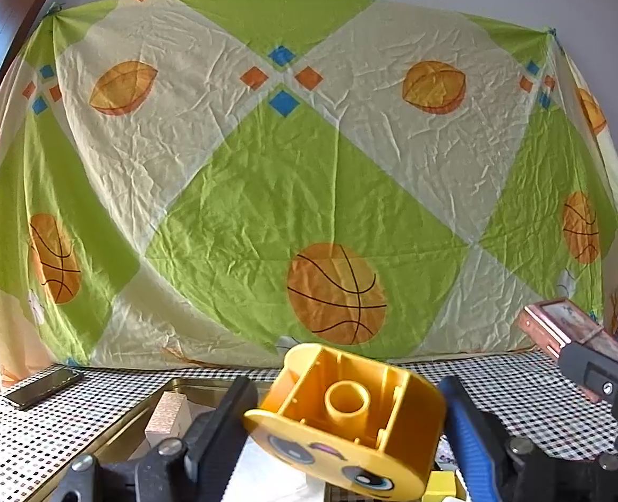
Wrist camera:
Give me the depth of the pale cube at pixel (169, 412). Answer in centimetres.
26.7 cm from the camera.
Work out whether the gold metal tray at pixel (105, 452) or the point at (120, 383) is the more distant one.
The farther one is the point at (120, 383).
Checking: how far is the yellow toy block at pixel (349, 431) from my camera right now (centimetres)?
Depth: 7.9 cm.
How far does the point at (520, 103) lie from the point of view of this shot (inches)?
I'd estimate 20.8 in.
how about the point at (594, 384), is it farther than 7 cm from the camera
Yes.
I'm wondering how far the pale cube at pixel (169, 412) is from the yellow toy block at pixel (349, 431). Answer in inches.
~10.3 in
